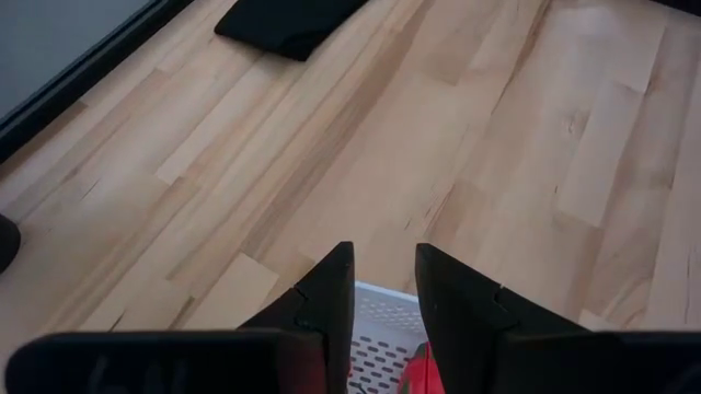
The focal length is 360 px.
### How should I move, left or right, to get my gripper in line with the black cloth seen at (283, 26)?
left

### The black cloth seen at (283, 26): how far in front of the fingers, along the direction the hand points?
34 cm

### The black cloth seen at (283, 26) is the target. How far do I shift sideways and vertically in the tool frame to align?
left by 9 cm; up by 10 cm

